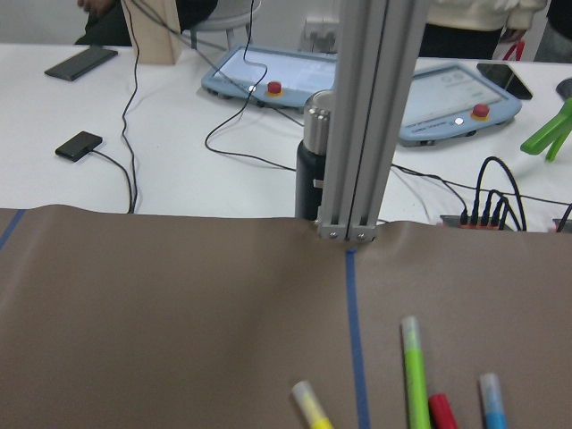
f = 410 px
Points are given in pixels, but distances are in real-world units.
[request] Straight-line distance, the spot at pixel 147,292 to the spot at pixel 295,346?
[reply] 0.161 metres
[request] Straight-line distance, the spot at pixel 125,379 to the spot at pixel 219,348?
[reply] 0.085 metres
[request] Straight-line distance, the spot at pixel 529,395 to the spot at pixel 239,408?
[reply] 0.255 metres
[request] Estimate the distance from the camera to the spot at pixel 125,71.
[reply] 0.920 metres
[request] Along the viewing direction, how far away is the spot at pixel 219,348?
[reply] 0.388 metres
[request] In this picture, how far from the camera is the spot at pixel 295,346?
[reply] 0.390 metres
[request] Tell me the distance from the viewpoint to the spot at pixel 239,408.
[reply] 0.352 metres
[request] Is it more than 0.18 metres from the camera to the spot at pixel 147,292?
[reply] yes
